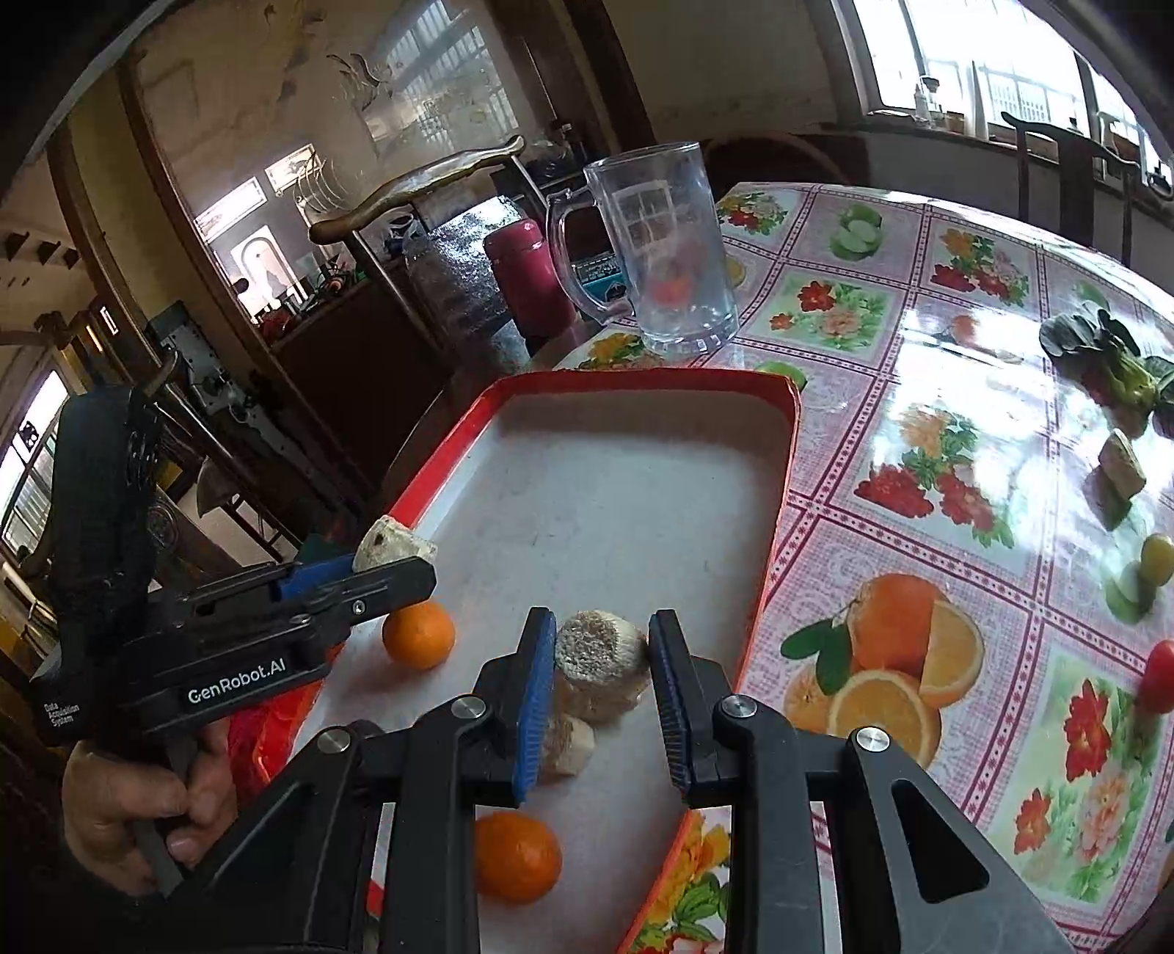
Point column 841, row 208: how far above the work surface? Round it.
It's 0.05 m up.
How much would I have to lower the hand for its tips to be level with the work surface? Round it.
I'd estimate 0.06 m.
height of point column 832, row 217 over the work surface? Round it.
It's 0.05 m up.
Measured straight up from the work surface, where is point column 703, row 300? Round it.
Its height is 0.04 m.
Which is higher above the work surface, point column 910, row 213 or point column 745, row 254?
Point column 910, row 213 is higher.
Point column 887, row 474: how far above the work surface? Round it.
Its height is 0.00 m.
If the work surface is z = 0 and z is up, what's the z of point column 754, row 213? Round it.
Its height is 0.05 m.
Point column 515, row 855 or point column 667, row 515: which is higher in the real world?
Point column 515, row 855 is higher.
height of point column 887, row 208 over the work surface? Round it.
Its height is 0.05 m.
